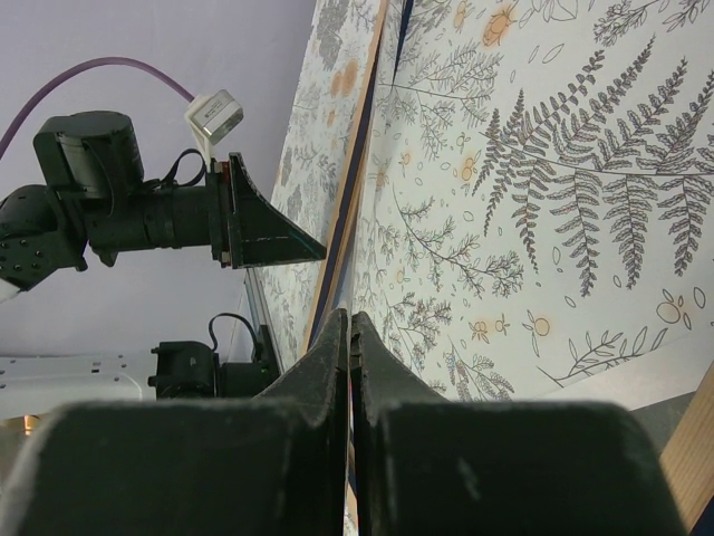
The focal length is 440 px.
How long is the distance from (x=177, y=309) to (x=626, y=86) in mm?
847

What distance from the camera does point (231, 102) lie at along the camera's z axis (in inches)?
15.16

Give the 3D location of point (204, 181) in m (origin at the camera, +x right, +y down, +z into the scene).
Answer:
(-0.139, -0.082, 0.404)

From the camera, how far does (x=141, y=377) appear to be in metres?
0.512

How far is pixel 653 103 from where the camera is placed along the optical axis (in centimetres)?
16.4

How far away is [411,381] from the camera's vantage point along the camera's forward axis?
8.7 centimetres

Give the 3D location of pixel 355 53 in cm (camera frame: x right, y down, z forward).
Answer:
(0.0, -22.3, 44.9)

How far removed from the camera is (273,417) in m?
0.035

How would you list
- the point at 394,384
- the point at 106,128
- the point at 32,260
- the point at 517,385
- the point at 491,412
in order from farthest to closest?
1. the point at 32,260
2. the point at 106,128
3. the point at 517,385
4. the point at 394,384
5. the point at 491,412

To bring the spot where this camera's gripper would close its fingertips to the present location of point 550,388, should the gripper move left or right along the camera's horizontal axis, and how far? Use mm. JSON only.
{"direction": "right", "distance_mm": 89}

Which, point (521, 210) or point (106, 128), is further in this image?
point (106, 128)

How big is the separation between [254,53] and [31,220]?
17.38 inches

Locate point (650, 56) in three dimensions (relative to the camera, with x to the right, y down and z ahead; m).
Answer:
(0.114, -0.082, 0.167)

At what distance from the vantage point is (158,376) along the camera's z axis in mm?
514

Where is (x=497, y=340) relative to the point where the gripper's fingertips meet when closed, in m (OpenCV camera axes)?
(0.076, 0.019, 0.077)

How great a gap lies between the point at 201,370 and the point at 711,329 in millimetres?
510

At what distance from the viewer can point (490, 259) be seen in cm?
23.8

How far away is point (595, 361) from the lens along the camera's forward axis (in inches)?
6.90

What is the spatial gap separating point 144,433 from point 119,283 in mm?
878

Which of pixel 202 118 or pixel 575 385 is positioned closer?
pixel 575 385

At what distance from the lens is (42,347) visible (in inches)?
32.42

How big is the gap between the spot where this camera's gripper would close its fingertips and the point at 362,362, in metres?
0.051

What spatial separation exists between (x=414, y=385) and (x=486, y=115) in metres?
0.211

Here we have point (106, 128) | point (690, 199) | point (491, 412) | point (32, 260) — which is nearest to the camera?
point (491, 412)

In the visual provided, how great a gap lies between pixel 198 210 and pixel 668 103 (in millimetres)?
339

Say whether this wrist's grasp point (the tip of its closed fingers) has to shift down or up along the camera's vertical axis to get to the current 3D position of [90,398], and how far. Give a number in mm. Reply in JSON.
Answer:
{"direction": "down", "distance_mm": 129}

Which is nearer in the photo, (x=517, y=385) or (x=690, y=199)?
(x=690, y=199)
